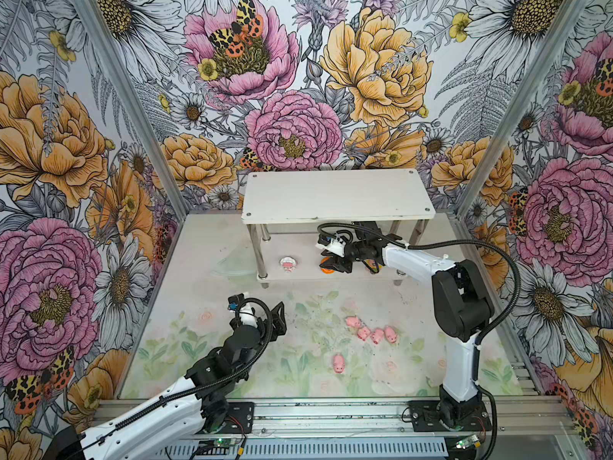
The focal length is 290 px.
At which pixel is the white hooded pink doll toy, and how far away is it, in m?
(288, 263), 0.922 m
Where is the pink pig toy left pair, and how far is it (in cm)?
(363, 333), 87.4 cm
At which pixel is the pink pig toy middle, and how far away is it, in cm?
(377, 335), 87.0 cm
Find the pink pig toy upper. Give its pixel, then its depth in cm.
(353, 321), 90.0 cm
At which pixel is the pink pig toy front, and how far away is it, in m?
(338, 362), 0.826 m
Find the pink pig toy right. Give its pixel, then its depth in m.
(389, 332), 0.883 m
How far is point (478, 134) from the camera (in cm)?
101.6
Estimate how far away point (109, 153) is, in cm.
80.4
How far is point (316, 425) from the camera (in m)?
0.746
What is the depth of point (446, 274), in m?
0.548
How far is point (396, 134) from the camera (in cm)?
100.9
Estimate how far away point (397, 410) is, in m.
0.794
